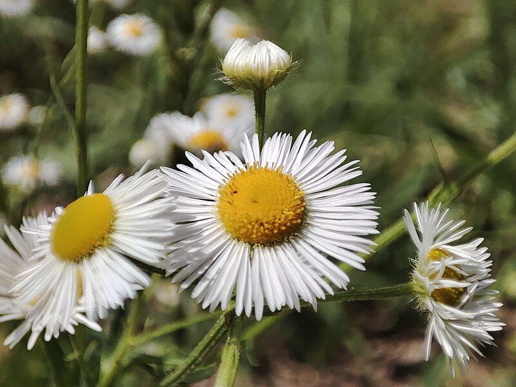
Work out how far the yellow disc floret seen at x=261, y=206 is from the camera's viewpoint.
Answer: 6.4 centimeters.
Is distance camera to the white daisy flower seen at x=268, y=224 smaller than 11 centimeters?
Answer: Yep.
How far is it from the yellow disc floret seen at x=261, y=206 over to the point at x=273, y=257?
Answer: 0.4 centimeters.
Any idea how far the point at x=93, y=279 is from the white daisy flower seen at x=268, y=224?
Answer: 1.5 centimeters.
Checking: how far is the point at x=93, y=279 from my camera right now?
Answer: 5.9 centimeters.
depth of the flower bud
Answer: 7.0 centimeters.
